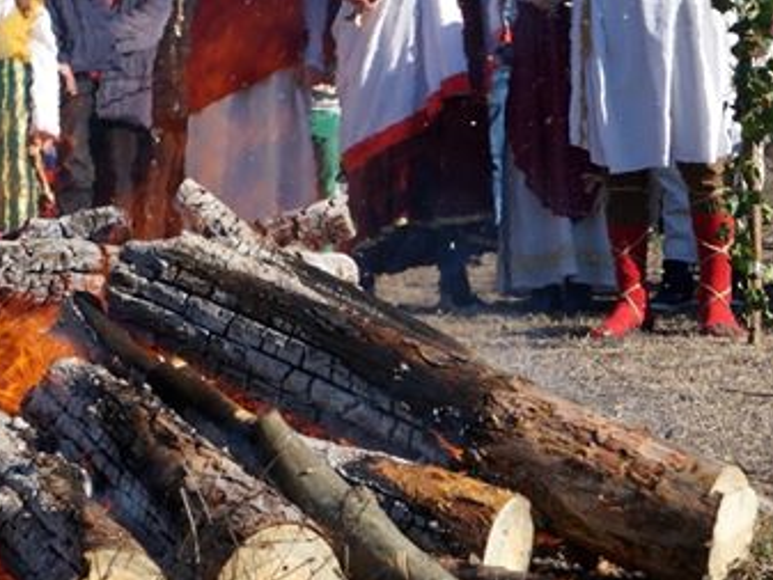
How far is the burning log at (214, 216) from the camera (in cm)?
552.7
